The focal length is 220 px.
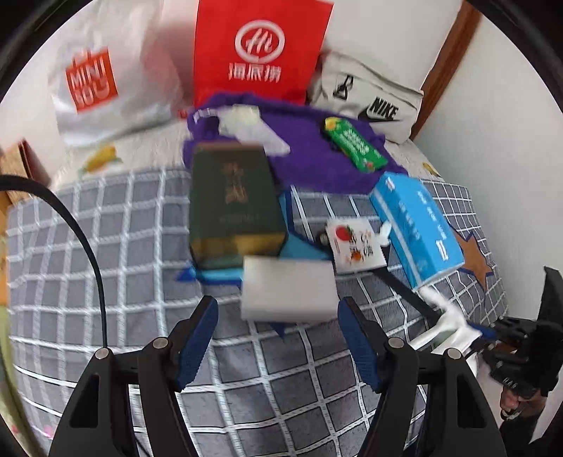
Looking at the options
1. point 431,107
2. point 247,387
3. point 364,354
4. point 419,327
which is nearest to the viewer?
point 364,354

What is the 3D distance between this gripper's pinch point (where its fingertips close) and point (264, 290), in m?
0.043

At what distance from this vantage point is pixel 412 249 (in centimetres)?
23.6

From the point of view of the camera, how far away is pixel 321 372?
0.561 ft

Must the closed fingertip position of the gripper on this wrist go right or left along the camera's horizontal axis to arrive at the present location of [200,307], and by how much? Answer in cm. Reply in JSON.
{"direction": "left", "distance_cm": 3.8}

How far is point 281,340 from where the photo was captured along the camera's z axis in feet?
0.590

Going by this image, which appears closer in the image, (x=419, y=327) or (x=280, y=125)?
(x=419, y=327)

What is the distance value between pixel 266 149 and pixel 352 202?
14.5cm

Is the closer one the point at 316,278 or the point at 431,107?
the point at 316,278

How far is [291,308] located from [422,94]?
653mm

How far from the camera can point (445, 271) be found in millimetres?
207

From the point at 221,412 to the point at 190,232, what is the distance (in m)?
0.150

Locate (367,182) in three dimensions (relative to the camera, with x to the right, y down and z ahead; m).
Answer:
(0.131, -0.090, 0.290)

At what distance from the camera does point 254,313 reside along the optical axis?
169 mm

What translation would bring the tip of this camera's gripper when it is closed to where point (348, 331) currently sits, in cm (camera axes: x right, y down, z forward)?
(3.4, 0.7, -3.7)

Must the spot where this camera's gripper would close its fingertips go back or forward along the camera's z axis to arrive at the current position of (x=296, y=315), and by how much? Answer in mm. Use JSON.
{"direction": "forward", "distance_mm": 41}

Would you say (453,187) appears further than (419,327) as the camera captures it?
Yes

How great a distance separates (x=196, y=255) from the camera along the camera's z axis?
170mm

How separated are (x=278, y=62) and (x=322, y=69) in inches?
4.57

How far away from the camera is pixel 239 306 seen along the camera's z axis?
0.191m

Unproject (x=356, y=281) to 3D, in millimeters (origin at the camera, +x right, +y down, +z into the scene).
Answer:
(89, 42, 230)

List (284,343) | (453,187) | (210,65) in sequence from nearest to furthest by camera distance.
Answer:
(284,343)
(210,65)
(453,187)

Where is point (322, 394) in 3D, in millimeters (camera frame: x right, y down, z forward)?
(40, 137, 161)

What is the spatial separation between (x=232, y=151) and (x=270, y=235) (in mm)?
105

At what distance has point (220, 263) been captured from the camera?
195 mm

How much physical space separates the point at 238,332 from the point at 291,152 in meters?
0.268

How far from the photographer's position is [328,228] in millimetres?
247
